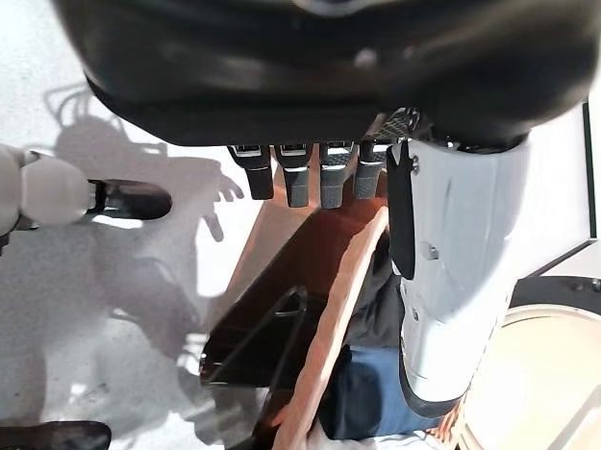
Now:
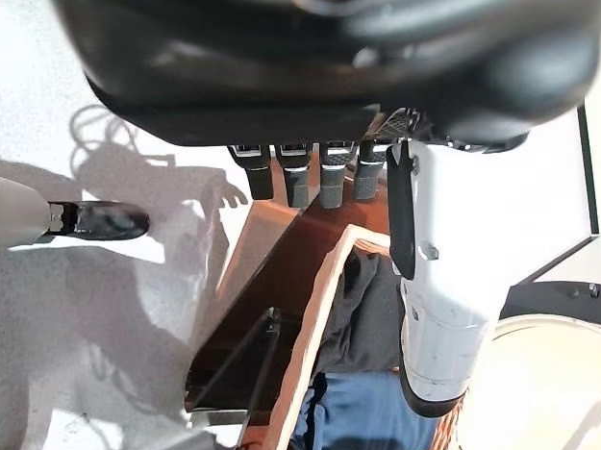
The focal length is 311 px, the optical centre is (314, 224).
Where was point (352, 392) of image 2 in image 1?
[373, 365]
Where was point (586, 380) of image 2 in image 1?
[585, 368]
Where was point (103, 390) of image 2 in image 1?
[122, 362]
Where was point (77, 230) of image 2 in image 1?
[106, 207]
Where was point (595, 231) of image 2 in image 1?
[593, 235]
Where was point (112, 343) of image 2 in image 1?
[132, 318]
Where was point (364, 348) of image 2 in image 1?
[388, 323]
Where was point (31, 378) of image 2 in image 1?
[53, 347]
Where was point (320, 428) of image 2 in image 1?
[344, 395]
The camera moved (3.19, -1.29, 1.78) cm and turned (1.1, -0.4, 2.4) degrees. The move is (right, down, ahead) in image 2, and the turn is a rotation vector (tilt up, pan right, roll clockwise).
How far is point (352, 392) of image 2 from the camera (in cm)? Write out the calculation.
Match in image 1: (373, 365)
Lens distortion: small
With the camera's turn undone = (373, 365) rotated by (-1.1, 0.4, -2.4) degrees = (382, 370)
Shift in x = 382 - 352 = 30 px
Pixels from centre = 382 - 314 = 68 px
Depth = (focal length × move right - pixels from centre × move ahead) / shift = (311 × 3.19 - 68 × 1.78) / 30 = (992.09 - 121.04) / 30 = 871.05 / 30 = 29.0 cm
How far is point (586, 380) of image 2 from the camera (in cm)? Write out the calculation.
Match in image 1: (585, 368)
Lens distortion: small
With the camera's turn undone = (585, 368) rotated by (-1.1, 0.4, -2.4) degrees = (597, 364)
Shift in y = 364 - 380 = -16 px
Pixels from centre = 364 - 224 = 140 px
Depth = (focal length × move down - pixels from centre × move ahead) / shift = (311 × (-1.29) - 140 × 1.78) / (-16) = (-401.19 - 249.2) / (-16) = -650.39 / (-16) = 40.6 cm
